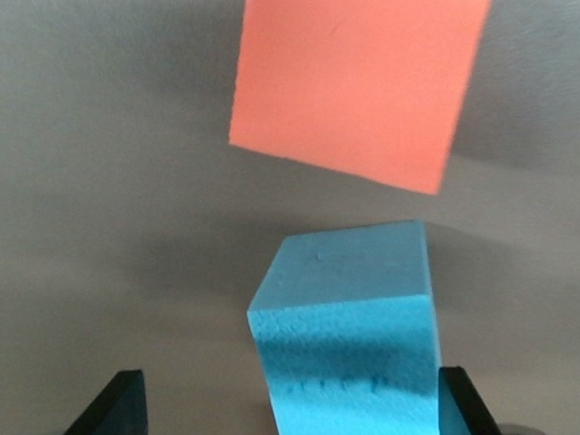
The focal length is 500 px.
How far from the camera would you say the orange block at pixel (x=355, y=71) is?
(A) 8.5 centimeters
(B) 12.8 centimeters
B

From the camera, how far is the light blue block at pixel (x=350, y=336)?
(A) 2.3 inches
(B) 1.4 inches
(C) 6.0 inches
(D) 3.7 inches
C

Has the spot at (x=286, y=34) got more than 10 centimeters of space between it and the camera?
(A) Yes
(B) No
A

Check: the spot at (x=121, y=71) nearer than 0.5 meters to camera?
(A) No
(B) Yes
B

